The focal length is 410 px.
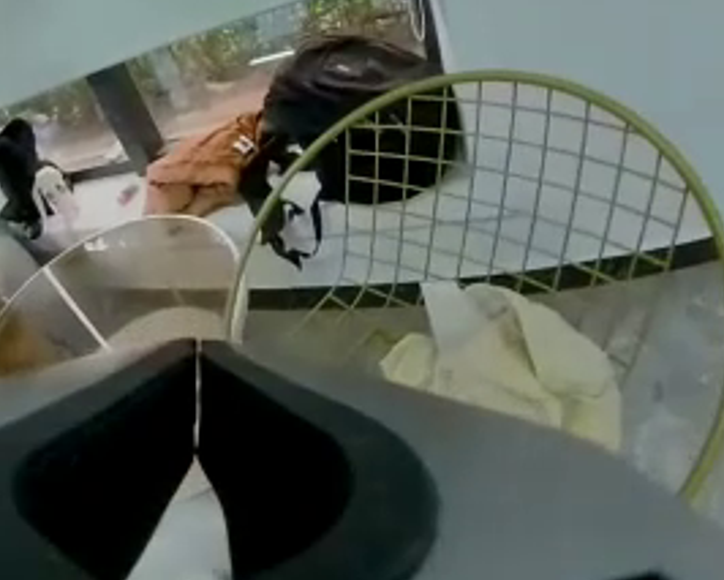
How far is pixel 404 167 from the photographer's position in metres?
0.808

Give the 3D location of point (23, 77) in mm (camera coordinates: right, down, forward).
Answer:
(-986, -586, 825)

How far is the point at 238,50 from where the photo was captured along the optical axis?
3.024 feet

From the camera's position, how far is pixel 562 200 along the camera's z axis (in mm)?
897

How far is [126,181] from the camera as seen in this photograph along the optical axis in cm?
116.7

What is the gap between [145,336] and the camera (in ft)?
3.369

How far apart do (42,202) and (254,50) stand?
2.806 ft

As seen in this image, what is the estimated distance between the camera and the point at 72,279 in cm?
90.8

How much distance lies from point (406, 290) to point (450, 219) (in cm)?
25.6

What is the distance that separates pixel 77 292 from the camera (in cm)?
93.2

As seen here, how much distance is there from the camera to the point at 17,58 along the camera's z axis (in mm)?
774

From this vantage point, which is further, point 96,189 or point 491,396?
point 96,189

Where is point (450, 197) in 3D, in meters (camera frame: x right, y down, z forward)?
(0.192, -0.186, 0.903)

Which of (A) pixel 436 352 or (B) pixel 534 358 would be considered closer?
(B) pixel 534 358

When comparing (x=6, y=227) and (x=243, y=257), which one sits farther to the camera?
(x=6, y=227)

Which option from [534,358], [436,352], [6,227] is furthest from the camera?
[6,227]

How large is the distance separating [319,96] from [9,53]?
990 mm

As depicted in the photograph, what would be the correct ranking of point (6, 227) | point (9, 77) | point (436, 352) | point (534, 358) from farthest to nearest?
point (6, 227)
point (9, 77)
point (436, 352)
point (534, 358)

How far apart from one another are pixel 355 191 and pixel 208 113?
1.860ft

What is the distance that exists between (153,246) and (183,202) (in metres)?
0.139

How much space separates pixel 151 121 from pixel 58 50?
38.0cm

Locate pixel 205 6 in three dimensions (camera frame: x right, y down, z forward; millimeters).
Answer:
(-316, -623, 724)

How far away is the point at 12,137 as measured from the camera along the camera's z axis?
0.938 m
